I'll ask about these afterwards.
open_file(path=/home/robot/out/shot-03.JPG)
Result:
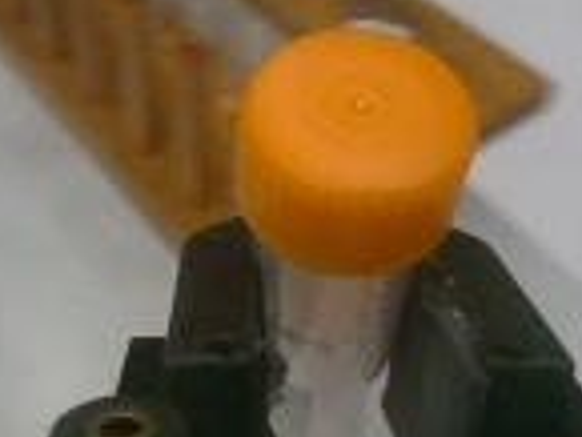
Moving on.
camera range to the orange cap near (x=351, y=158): 6.5 cm
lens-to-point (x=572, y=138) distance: 33.2 cm
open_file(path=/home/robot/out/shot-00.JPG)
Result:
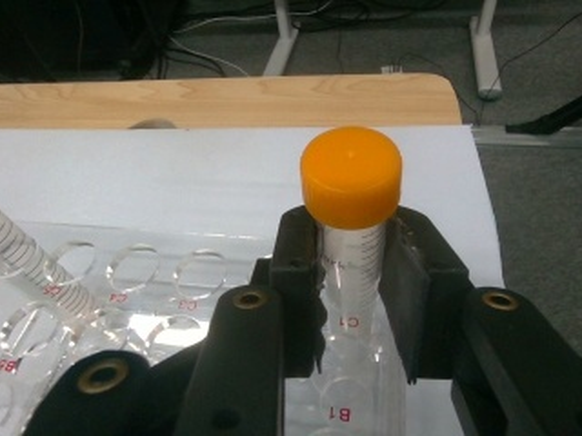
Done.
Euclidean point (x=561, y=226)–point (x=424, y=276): 103.6 cm
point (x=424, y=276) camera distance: 7.2 cm
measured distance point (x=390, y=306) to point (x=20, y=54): 166.9 cm
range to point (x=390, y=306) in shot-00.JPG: 9.1 cm
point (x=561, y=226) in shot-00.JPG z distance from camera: 90.3 cm
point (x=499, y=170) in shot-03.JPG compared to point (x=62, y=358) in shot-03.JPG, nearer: point (x=62, y=358) in shot-03.JPG
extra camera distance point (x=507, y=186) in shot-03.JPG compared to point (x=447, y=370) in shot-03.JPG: 23.2 cm
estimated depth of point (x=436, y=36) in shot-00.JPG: 149.2 cm
